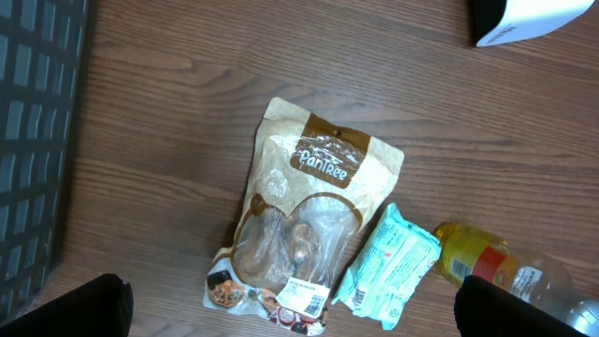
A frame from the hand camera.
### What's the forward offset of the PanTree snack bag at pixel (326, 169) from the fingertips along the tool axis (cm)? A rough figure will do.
23 cm.

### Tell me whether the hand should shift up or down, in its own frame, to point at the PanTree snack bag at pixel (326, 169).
Down.

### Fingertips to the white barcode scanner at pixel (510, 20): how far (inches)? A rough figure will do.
13 in.

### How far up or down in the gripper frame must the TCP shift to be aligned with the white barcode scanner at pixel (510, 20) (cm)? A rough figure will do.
Up by 7 cm.

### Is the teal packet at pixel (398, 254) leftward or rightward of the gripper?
Right.

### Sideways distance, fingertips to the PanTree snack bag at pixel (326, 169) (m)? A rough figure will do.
Right by 0.04 m.

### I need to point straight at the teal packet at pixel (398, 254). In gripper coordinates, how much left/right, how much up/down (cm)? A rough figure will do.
Right by 12 cm, then down by 15 cm.

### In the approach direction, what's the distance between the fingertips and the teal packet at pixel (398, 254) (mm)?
197 mm.

